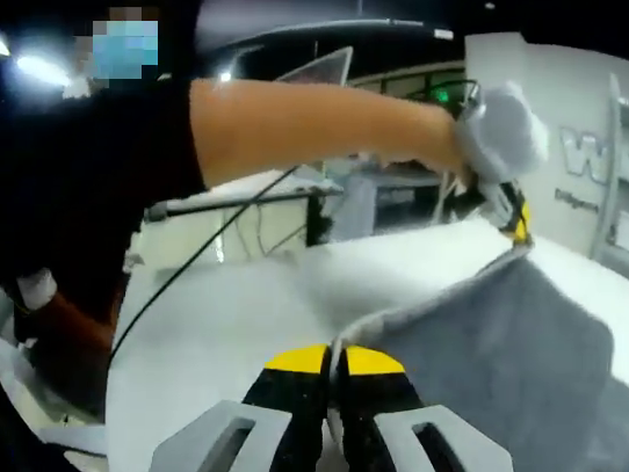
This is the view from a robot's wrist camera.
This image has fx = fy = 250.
Input: What depth does the camera see the spot at (195, 397) at?
(A) 62.9 cm
(B) 16.0 cm
(C) 31.7 cm
Output: (B) 16.0 cm
Input: What depth does the camera see the spot at (482, 258) at?
(A) 45.8 cm
(B) 92.6 cm
(C) 22.7 cm
Output: (A) 45.8 cm
Input: What depth does the camera see the spot at (269, 160) at?
(A) 17.9 cm
(B) 12.7 cm
Output: (A) 17.9 cm
